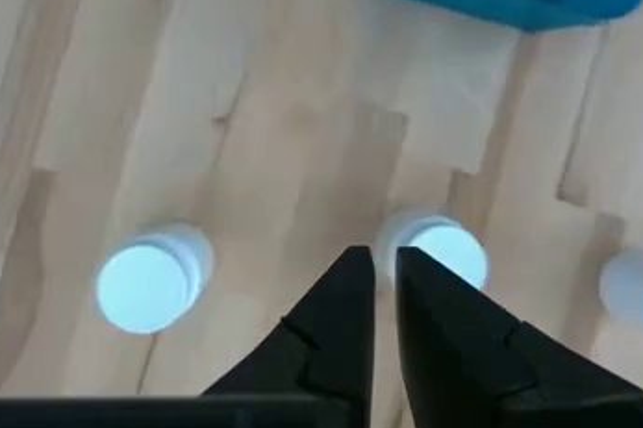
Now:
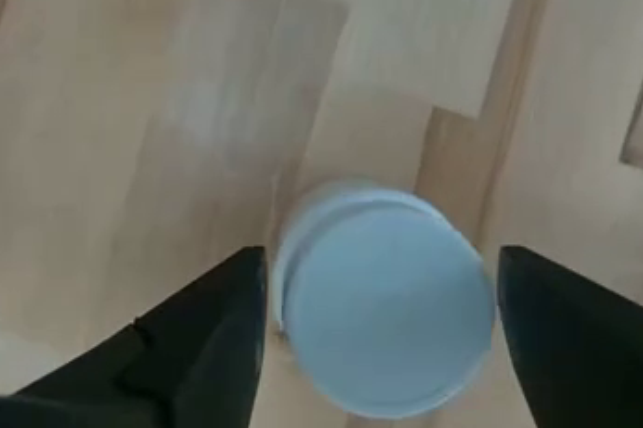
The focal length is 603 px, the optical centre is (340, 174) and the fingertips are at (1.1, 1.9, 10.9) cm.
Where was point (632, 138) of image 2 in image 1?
[562, 185]
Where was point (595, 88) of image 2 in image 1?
[542, 158]
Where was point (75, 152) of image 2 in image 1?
[266, 194]
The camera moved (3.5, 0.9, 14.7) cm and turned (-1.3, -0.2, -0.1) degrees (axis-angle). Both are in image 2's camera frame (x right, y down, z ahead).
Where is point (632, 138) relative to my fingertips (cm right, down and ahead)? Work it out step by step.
In image 1: (562, 185)
Lens distortion: small
With the camera's turn undone = (562, 185) rotated by (1.3, 0.2, 0.1) degrees = (564, 172)
Parallax in x = 564 − 632 = -68 px
Pixels from centre = 564 − 340 = 224 px
Depth = (focal length × move right − pixels from centre × move ahead) ÷ parallax = (603 × 3.5 − 224 × 14.7) ÷ (-68) = (2110.5 − 3292.8) ÷ (-68) = -1182.3 ÷ (-68) = 17.4 cm
Right of the camera = (x − centre x) × depth ÷ focal length = (632 − 340) × 17.4 ÷ 603 = 8.4 cm
Down from the camera = (y − centre y) × depth ÷ focal length = (138 − 174) × 17.4 ÷ 603 = -1.0 cm
Offset = (right, down, depth) − fingertips = (8.4, -1.0, 17.4) − (1.1, 1.9, 10.9) = (7.3, -2.9, 6.5) cm
If I closed now, would that point be between the fingertips? no
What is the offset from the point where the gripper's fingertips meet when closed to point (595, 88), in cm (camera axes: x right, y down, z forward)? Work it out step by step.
In image 1: (542, 158)
Lens distortion: small
With the camera's turn undone = (542, 158) rotated by (1.3, 0.2, 0.1) degrees = (545, 145)
Parallax in y = 145 − 88 = 57 px
Pixels from centre = 145 − 174 = -29 px
Depth = (focal length × move down − pixels from centre × move ahead) ÷ parallax = (603 × 0.9 − (-29) × 14.7) ÷ 57 = (542.7 − (-426.3)) ÷ 57 = 969 ÷ 57 = 17.0 cm
Right of the camera = (x − centre x) × depth ÷ focal length = (595 − 340) × 17.0 ÷ 603 = 7.2 cm
Down from the camera = (y − centre y) × depth ÷ focal length = (88 − 174) × 17.0 ÷ 603 = -2.4 cm
Offset = (right, down, depth) − fingertips = (7.2, -2.4, 17.0) − (1.1, 1.9, 10.9) = (6.1, -4.3, 6.1) cm
If I closed now, would that point be between the fingertips? no
